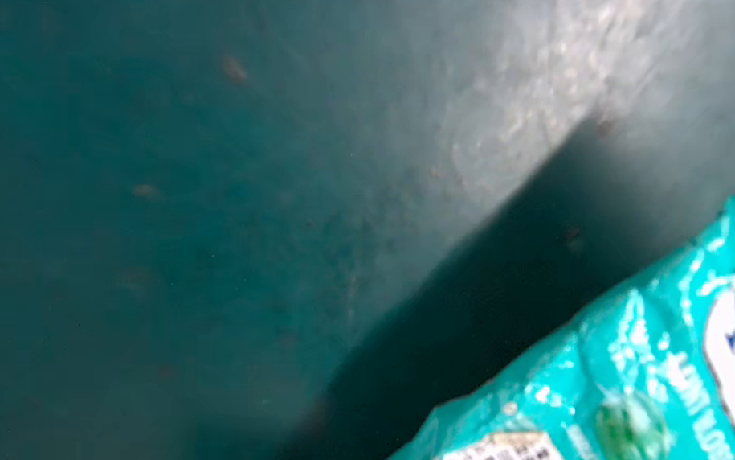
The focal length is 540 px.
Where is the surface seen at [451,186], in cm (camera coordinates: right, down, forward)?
(1.5, -0.6, 9.1)

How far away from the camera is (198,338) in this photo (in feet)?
0.308

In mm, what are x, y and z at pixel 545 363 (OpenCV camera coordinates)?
(27, 19, 78)

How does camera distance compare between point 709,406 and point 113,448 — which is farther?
point 113,448

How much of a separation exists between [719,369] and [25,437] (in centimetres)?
11.5

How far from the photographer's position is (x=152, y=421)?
0.322 feet

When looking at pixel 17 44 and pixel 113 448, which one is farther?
pixel 113 448

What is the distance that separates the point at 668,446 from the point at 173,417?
85 millimetres

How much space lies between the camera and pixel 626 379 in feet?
0.252

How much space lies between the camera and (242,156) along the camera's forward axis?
0.279ft

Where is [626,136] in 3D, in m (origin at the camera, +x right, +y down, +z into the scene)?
(0.046, -0.015, 0.093)

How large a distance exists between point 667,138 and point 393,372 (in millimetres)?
64

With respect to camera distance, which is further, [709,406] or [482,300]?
[482,300]

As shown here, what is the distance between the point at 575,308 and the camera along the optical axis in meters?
0.103

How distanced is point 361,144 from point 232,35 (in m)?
0.023

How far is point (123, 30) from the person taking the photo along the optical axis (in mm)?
78

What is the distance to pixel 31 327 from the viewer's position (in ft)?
0.292

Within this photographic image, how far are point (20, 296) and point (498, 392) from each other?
74mm

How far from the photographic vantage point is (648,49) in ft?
0.289

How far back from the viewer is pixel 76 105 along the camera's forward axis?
0.080 m

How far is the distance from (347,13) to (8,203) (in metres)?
0.054
